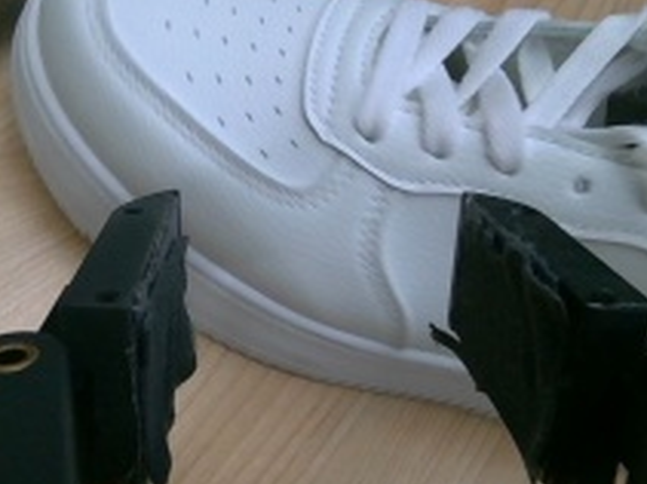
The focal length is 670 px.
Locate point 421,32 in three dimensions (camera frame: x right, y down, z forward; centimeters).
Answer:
(2.7, -5.8, 18.7)

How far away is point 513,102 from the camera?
179 mm

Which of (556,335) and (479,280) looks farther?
(479,280)

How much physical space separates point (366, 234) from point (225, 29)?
0.218 feet

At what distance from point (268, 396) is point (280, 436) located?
1.2cm

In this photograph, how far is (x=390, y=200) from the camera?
171 mm

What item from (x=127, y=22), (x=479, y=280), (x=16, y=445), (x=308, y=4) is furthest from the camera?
(x=308, y=4)

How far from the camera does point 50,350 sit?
69 millimetres

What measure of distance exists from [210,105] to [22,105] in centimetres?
5.3

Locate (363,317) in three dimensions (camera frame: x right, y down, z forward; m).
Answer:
(0.010, 0.020, 0.177)

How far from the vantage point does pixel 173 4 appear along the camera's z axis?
0.17m

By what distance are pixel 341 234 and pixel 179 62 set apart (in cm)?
6.0

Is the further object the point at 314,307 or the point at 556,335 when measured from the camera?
the point at 314,307

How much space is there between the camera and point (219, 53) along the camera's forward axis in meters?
0.17

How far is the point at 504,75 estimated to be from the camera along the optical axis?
7.29 inches

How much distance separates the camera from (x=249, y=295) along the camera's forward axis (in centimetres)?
17.6

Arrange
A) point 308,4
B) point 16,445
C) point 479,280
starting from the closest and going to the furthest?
point 16,445 < point 479,280 < point 308,4

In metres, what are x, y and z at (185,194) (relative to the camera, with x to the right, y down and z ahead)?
(-0.035, -0.012, 0.166)

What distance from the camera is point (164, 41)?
16.8 centimetres

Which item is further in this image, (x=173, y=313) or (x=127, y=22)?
(x=127, y=22)

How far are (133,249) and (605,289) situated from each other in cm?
5.7

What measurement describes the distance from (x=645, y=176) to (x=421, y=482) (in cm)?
10.5

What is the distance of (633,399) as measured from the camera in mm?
78
